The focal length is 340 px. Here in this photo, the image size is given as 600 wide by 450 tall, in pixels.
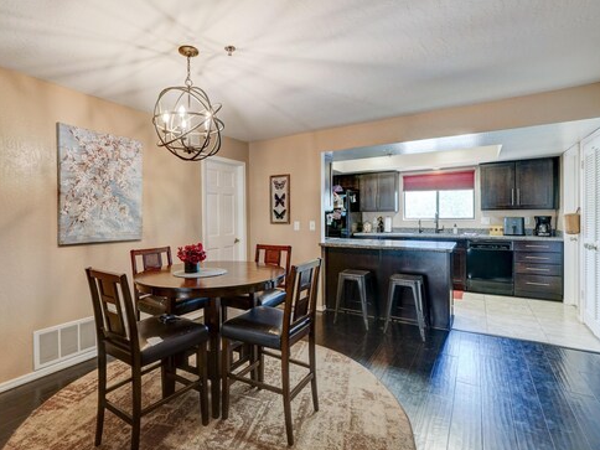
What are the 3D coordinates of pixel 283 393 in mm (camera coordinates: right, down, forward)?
(-104, 946, 1890)

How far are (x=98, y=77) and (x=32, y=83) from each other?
516 millimetres

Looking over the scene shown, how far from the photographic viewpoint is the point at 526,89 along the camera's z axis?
10.6 ft

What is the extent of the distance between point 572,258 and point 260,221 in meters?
4.28

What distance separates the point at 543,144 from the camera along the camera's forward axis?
14.6 feet

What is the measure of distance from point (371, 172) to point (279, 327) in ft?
18.0

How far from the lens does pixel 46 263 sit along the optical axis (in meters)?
2.63

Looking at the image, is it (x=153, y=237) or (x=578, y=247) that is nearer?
(x=153, y=237)

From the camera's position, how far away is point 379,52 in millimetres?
2397

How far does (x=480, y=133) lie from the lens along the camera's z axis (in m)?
3.58

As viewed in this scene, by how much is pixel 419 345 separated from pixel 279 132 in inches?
119

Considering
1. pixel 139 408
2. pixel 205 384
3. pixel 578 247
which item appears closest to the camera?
pixel 139 408

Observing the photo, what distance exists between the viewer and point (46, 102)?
8.56 feet

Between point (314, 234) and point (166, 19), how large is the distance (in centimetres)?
318

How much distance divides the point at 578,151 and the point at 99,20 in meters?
5.30

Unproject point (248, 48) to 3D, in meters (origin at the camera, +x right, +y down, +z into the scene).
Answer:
(-0.36, -1.20, 2.26)

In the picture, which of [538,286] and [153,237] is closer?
[153,237]

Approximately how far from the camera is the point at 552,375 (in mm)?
2862

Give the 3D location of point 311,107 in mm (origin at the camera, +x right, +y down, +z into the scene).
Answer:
(106, -1241, 3534)

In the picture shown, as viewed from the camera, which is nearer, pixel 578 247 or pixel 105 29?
pixel 105 29

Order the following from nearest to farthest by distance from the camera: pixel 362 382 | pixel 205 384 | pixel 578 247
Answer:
pixel 205 384
pixel 362 382
pixel 578 247

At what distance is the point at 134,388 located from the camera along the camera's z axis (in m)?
1.63

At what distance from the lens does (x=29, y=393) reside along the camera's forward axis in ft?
7.58
